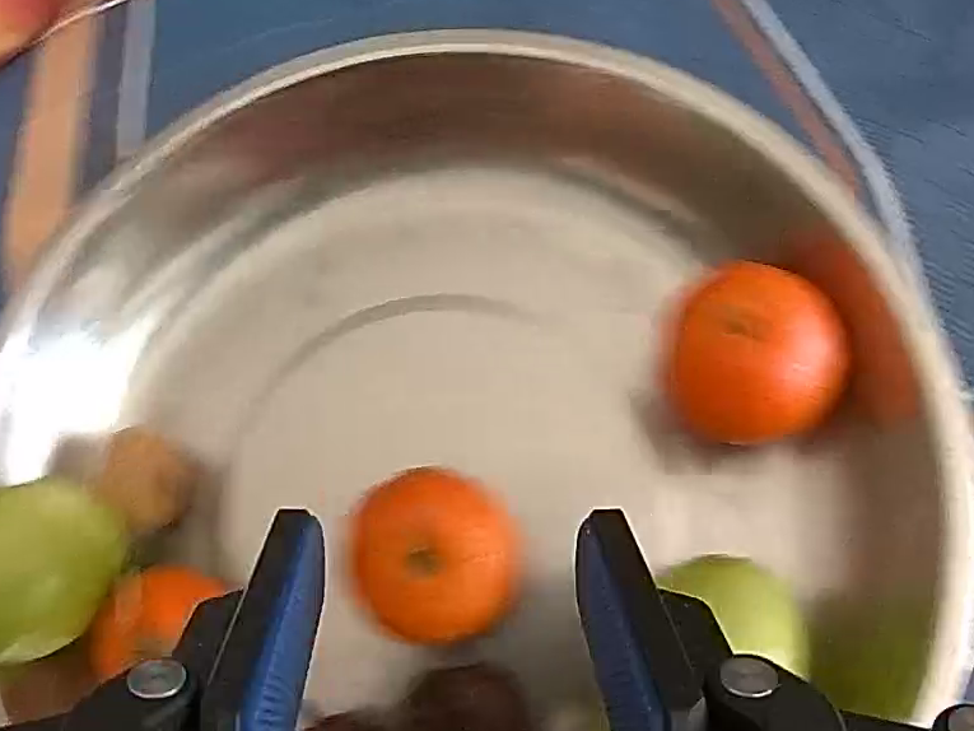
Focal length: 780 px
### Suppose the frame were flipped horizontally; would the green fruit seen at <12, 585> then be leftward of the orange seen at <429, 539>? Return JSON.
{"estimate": "no"}

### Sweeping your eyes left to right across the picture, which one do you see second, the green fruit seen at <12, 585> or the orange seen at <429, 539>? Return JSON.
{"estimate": "the orange"}

